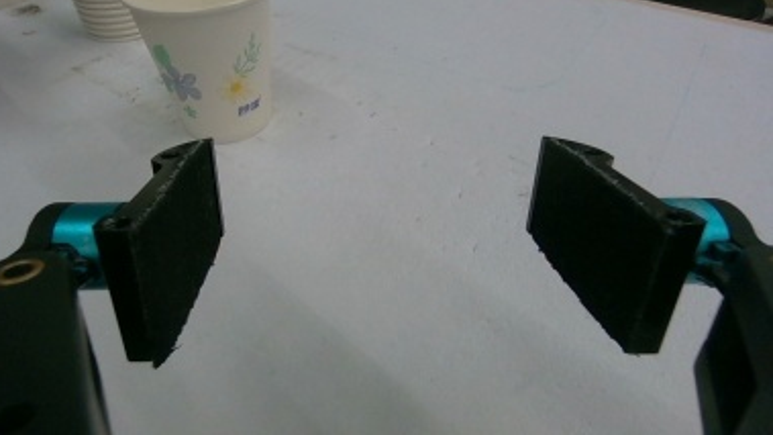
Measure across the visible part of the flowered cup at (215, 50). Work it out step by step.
Physical span ≈ 5.9 cm
Edge pixels: (150, 52), (271, 50)
Apparent span = √((271 − 150)² + (52 − 50)²) = 121 px
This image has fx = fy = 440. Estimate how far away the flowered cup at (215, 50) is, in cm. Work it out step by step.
Depth = focal length × physical span ÷ apparent span = 440 × 5.9 ÷ 121 = 21.5 cm
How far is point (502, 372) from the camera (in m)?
0.156
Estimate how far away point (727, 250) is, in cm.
7.6
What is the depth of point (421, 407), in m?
0.148
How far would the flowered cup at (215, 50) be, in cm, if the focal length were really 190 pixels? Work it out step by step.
Depth = focal length × physical span ÷ apparent span = 190 × 5.9 ÷ 121 = 9.3 cm
